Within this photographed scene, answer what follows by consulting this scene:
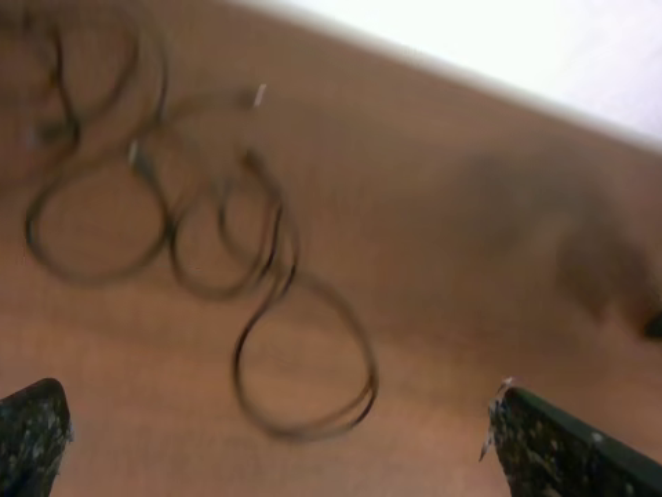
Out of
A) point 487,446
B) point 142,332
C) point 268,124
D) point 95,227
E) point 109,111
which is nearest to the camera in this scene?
point 142,332

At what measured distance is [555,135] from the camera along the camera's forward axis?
716 millimetres

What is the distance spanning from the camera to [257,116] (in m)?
0.552

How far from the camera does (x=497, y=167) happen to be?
0.676 metres

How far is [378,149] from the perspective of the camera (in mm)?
600

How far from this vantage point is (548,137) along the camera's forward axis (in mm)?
716

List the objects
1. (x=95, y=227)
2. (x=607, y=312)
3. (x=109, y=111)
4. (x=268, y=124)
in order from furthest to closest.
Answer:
1. (x=607, y=312)
2. (x=268, y=124)
3. (x=109, y=111)
4. (x=95, y=227)

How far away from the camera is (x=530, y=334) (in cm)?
52.0

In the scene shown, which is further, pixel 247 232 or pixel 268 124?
pixel 268 124

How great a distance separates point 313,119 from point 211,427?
400 millimetres

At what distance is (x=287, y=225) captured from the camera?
47.7 cm

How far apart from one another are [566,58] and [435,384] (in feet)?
1.576

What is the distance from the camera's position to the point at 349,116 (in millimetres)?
618

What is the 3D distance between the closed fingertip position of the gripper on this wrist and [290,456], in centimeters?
29.3

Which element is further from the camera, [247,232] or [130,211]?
[247,232]

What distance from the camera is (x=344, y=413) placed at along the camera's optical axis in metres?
0.391

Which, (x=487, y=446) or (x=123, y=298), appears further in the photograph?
(x=487, y=446)

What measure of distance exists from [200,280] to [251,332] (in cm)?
6.7

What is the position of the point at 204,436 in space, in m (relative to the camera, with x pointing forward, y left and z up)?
(0.338, 0.098, -0.146)

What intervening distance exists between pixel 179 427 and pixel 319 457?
115 mm

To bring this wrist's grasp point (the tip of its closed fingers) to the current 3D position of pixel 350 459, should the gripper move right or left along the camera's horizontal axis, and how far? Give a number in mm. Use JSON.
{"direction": "right", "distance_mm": 25}

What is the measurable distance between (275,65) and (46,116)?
1.003 ft

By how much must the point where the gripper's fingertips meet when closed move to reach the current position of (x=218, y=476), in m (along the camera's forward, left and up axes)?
(0.233, 0.075, -0.137)

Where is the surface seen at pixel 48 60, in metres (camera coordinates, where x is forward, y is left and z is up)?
(0.481, 0.321, 0.215)

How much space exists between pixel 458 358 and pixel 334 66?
42.5cm

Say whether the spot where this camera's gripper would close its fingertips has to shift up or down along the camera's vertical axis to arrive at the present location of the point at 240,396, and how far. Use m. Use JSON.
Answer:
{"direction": "down", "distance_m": 0.089}

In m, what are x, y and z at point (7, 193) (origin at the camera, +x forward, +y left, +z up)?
(0.381, 0.295, 0.050)
